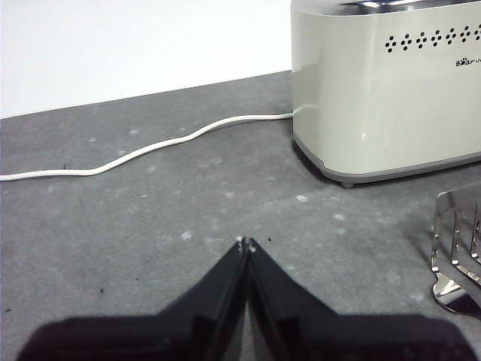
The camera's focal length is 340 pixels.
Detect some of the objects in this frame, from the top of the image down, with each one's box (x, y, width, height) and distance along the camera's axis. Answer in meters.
- cream toaster: [292, 0, 189, 187]; 0.297 m
- metal slotted spatula: [431, 182, 50, 137]; 0.244 m

